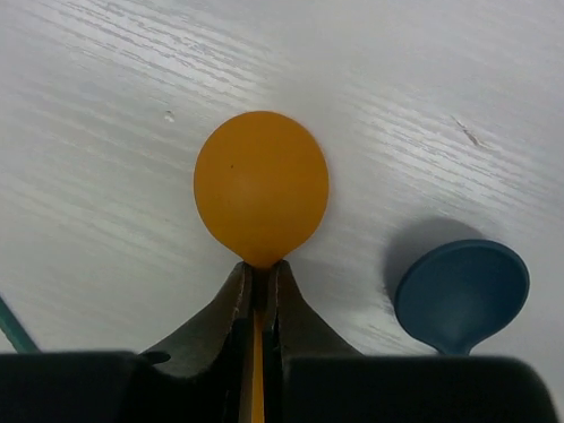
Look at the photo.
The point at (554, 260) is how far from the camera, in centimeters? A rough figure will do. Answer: About 14 cm.
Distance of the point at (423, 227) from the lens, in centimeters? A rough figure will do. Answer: About 14 cm.
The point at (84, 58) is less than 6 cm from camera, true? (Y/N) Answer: N.
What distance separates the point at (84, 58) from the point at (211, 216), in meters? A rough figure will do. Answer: About 0.06 m.
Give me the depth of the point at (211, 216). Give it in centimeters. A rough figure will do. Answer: About 13 cm.
